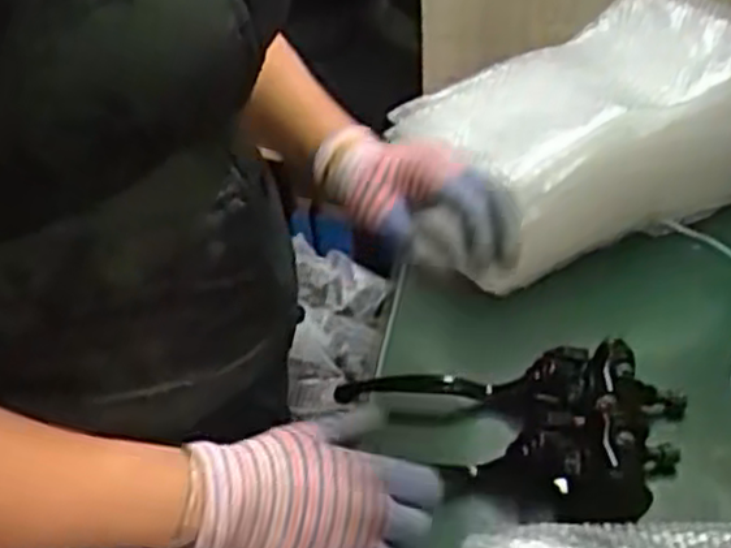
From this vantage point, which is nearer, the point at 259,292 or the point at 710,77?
the point at 259,292

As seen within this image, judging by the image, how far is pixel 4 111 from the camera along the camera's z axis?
38.1 cm

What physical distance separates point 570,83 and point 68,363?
0.602 meters

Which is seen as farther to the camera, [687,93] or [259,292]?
[687,93]

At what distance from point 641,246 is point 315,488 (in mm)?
527

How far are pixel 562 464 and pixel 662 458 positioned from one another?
9.5 cm

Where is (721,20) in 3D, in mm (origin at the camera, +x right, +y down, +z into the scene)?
(375, -267, 1006)

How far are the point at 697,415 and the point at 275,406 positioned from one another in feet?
2.139

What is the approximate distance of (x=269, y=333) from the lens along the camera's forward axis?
591 mm

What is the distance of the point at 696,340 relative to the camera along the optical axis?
98.4 centimetres

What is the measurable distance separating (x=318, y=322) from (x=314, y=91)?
0.578 metres

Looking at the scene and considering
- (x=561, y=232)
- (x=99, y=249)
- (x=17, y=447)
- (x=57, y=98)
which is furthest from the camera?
(x=561, y=232)

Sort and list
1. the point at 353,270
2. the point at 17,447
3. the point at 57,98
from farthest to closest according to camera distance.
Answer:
the point at 353,270 > the point at 17,447 > the point at 57,98

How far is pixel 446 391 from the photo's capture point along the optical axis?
751 mm

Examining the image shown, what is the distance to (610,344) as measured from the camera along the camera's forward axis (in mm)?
690

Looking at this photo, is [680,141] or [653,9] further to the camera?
[653,9]

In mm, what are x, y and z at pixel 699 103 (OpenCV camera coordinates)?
(312, -159, 892)

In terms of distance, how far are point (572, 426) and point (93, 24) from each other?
0.437m

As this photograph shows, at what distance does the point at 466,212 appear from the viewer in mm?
638

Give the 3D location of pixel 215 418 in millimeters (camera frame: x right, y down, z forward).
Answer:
(-88, 85, 558)

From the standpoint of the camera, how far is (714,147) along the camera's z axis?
3.101ft

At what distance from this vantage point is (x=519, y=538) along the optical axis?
0.564 meters

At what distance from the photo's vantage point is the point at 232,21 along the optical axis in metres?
0.452
